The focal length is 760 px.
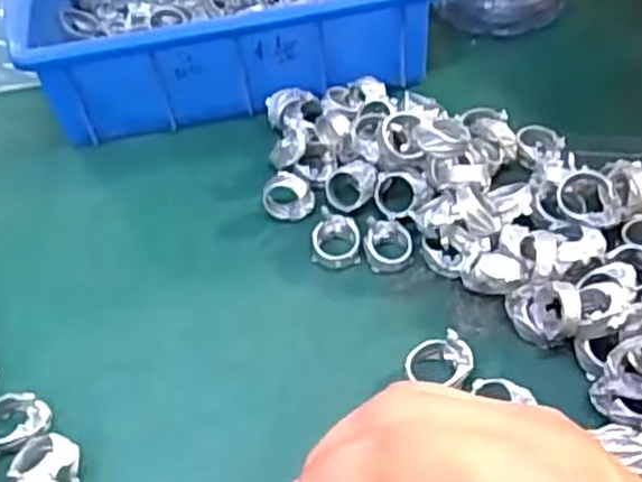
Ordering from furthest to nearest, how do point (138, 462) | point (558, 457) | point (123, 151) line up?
point (123, 151), point (138, 462), point (558, 457)

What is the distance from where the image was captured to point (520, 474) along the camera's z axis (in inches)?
7.18

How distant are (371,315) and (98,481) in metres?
0.141

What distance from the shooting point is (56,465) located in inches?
12.24

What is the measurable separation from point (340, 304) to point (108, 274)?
12.4 cm

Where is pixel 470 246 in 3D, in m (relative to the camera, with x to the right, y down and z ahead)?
(0.071, 0.002, 0.361)

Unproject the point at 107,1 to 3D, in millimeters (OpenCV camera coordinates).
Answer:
(-151, -169, 540)

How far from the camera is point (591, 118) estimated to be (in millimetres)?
440

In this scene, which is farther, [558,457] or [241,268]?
[241,268]

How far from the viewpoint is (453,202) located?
360 mm

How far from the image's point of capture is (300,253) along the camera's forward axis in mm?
390

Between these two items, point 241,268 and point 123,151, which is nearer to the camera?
point 241,268

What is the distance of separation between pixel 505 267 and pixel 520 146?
0.286 feet

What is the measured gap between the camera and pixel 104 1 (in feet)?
1.772

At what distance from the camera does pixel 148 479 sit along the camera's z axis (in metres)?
0.320

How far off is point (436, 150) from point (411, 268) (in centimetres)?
5.9

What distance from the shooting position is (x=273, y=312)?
1.216 feet

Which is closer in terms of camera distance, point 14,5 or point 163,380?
point 163,380

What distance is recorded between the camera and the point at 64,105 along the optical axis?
1.413ft

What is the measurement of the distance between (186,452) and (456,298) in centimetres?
14.3

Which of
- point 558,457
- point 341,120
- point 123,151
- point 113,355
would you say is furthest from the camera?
point 123,151

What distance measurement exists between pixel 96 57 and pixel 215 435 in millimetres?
214

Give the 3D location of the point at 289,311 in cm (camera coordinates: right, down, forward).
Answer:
(-1.5, 3.4, 37.0)
